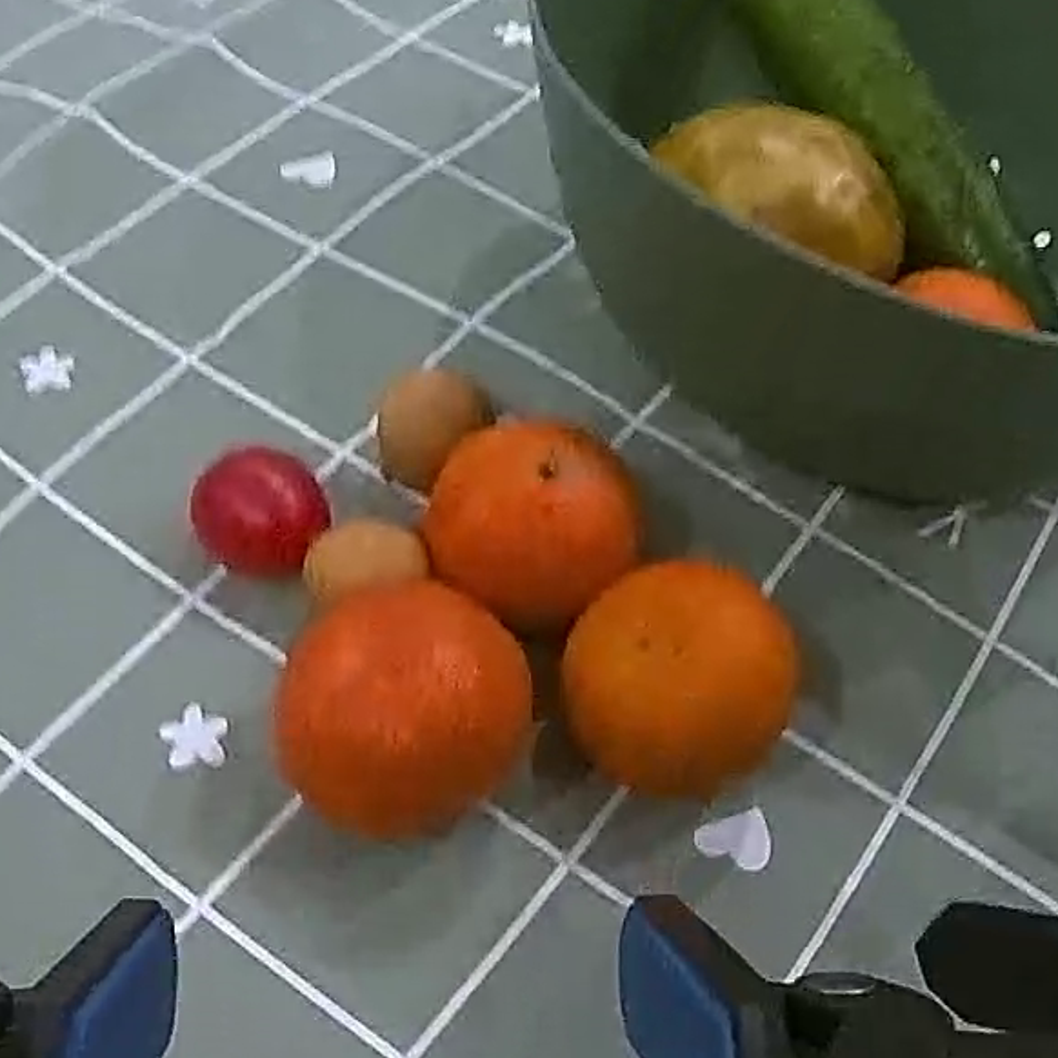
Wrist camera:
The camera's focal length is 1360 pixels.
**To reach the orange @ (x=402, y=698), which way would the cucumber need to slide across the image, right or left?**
left

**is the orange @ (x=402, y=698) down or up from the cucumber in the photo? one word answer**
down

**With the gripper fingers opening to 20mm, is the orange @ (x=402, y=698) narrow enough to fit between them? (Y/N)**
N

